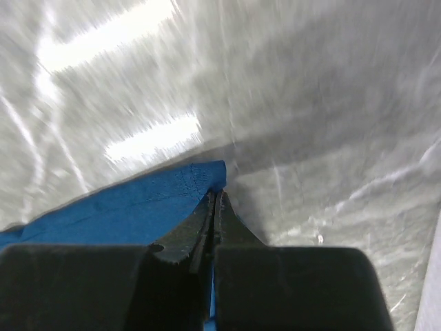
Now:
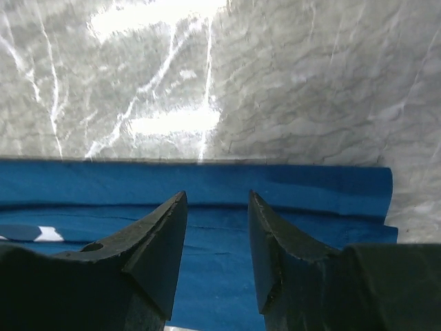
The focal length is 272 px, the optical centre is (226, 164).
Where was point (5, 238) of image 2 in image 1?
out of view
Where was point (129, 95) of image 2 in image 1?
[22, 196]
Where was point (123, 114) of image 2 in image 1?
[25, 210]
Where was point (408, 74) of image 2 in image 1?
[226, 142]
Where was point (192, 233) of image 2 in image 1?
hidden
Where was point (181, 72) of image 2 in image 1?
[54, 173]
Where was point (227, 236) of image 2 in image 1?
hidden
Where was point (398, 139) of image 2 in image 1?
[246, 187]
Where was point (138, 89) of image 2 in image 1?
[27, 191]
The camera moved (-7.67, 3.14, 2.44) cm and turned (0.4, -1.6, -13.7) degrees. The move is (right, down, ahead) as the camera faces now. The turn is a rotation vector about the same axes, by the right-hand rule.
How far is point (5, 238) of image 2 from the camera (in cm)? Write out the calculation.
In image 1: out of view, so can't triangulate
Estimated depth ~ 27.6 cm
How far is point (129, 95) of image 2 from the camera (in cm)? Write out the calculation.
In image 1: (22, 196)
Lens distortion: small
Without the rotation = (22, 196) rotated by (-0.4, 1.6, 13.7) degrees = (32, 150)
Disparity in x = 32 - 129 = -97 px
Pixels from centre = 32 - 226 = -194 px
Depth = (focal length * move right - pixels from centre * move ahead) / disparity = (272 * (-7.67) - (-194) * 2.44) / (-97) = (-2086.24 - (-473.36)) / (-97) = -1612.88 / (-97) = 16.6 cm
